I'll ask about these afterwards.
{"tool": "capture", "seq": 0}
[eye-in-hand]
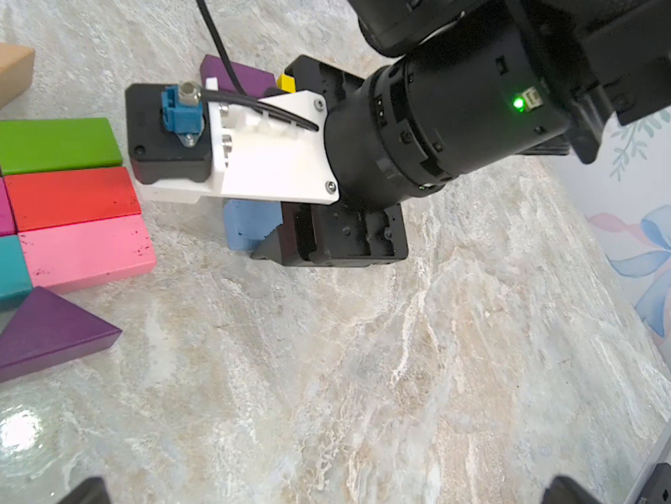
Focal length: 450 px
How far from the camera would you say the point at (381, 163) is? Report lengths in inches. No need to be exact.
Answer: About 8 in.
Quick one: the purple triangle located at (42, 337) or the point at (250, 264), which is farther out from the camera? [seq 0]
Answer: The point at (250, 264).
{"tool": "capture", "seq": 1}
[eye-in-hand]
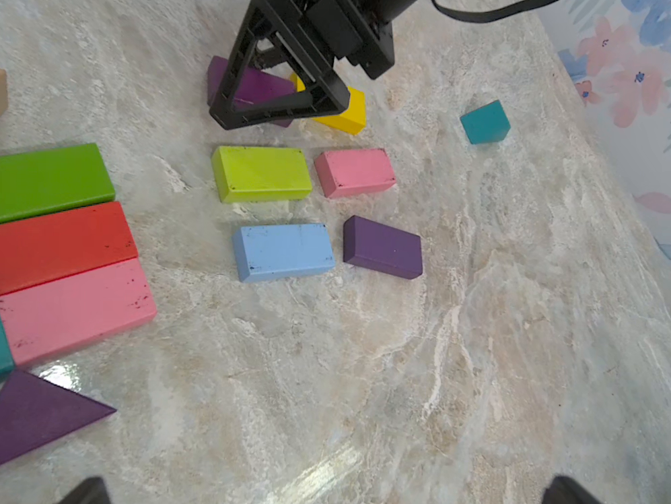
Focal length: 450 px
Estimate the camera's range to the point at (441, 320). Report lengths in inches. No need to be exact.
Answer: About 14 in.
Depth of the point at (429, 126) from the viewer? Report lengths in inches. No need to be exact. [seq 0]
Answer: About 7 in.
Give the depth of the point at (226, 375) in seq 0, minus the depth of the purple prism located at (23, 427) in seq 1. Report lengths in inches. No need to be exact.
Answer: 4 in.
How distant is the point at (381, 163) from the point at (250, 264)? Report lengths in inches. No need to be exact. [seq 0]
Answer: About 5 in.
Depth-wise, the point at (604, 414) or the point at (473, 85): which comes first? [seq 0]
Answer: The point at (473, 85).
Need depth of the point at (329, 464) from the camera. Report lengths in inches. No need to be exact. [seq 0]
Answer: About 11 in.
